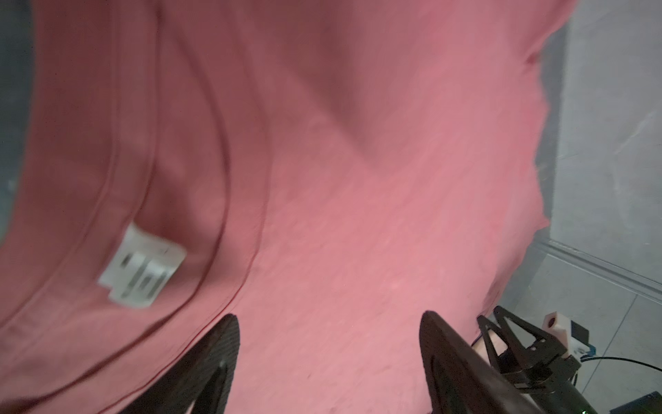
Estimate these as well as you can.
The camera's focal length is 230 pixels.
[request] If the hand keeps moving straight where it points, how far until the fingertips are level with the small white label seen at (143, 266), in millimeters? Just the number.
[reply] 10
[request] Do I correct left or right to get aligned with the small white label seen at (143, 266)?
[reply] left
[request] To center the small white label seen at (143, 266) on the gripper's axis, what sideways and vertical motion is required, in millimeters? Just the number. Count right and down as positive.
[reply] (-74, -23)
